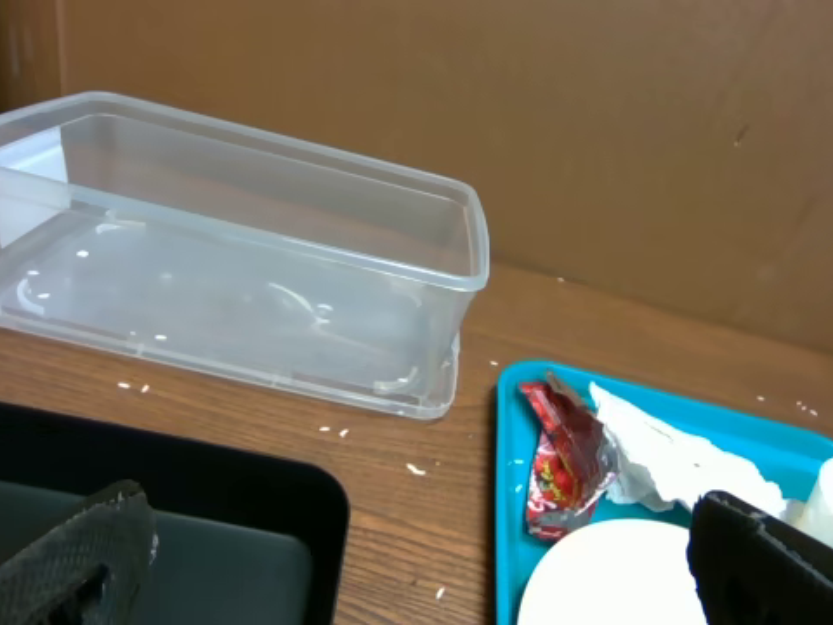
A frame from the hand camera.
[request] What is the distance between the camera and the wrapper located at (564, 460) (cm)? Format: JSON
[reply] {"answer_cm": 34.2}
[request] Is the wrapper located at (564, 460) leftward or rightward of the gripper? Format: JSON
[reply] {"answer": "right"}
